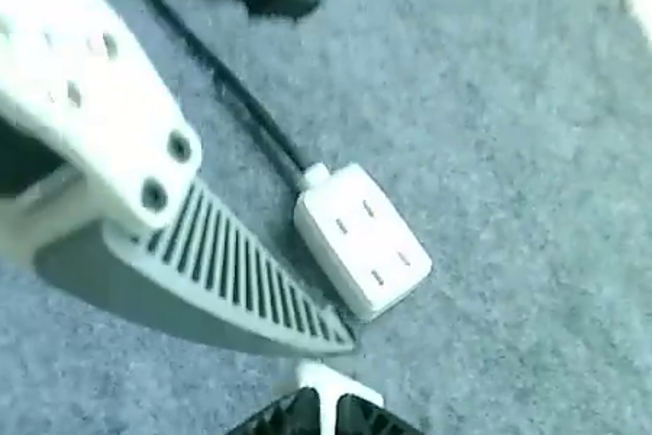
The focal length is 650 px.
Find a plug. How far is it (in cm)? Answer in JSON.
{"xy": [358, 238], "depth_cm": 22.8}
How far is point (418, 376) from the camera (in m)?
0.239
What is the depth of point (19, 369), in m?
0.211
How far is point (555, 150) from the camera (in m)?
0.277
